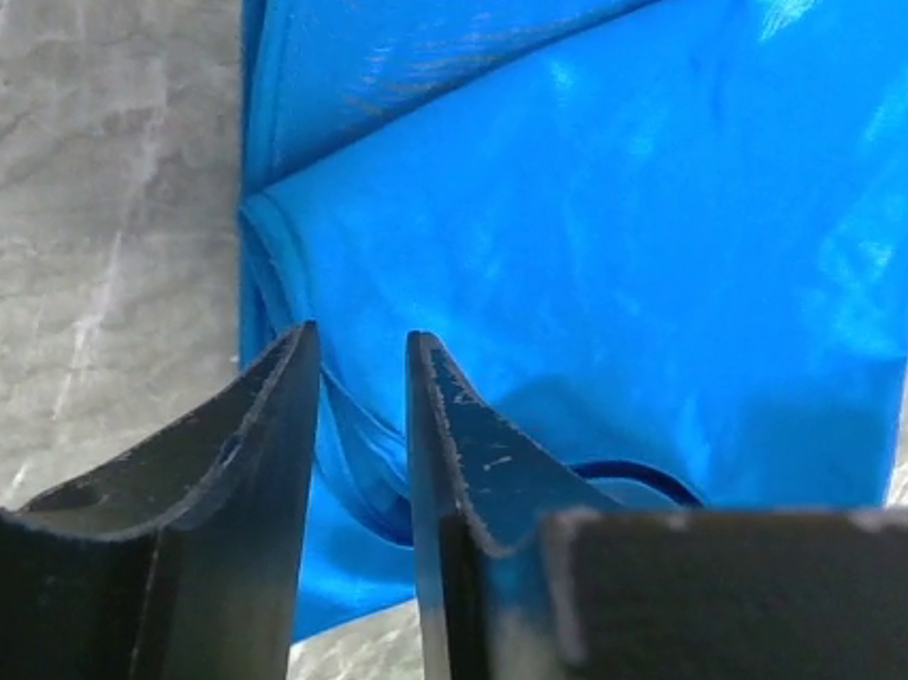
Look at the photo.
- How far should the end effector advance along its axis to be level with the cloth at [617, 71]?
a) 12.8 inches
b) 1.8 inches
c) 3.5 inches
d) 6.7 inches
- c
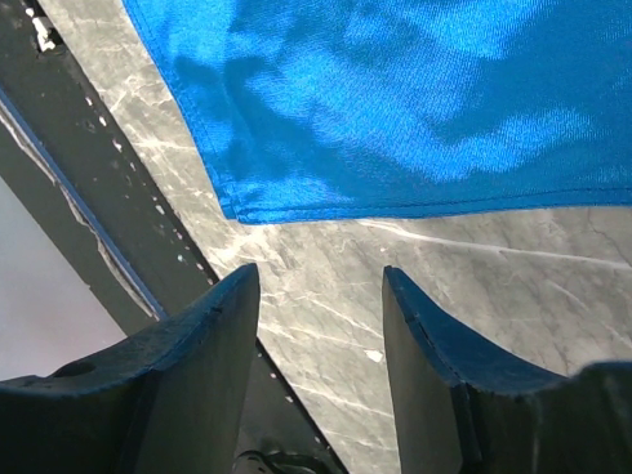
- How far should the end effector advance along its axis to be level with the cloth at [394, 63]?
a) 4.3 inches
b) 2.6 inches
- b
